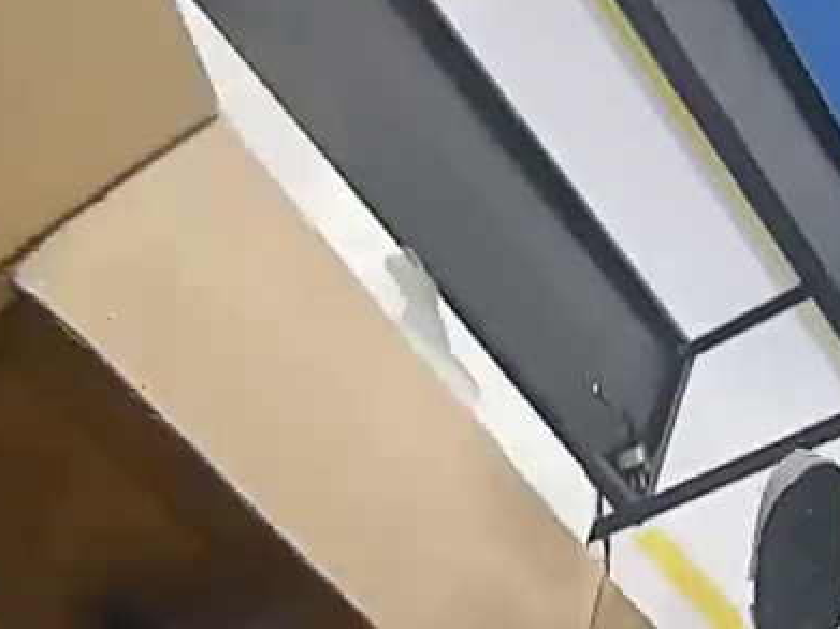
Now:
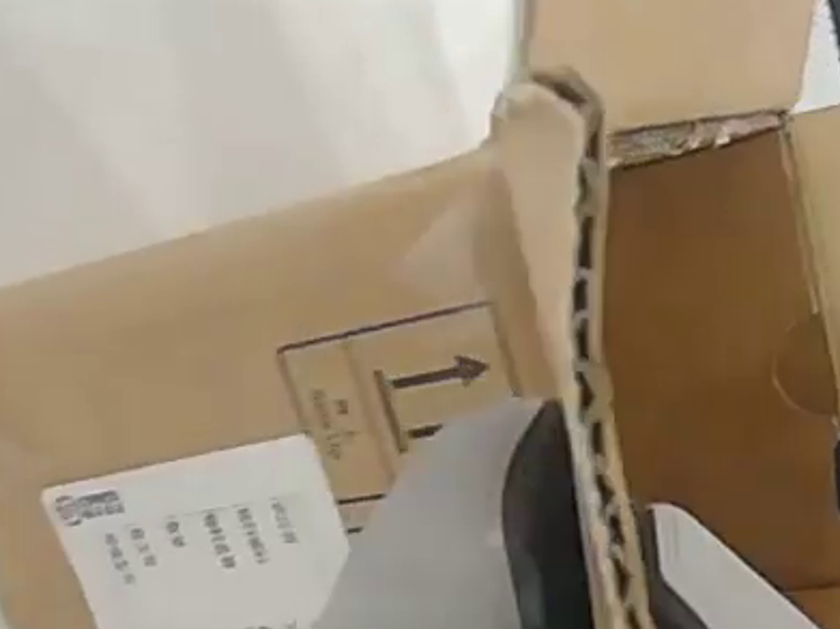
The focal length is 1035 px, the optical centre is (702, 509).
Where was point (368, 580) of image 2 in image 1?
moved
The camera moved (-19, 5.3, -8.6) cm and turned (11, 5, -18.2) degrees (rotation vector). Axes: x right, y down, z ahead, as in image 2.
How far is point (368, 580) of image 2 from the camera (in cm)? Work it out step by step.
Same point in image 1: it moved, so can't triangulate
Depth ≈ 10.3 cm
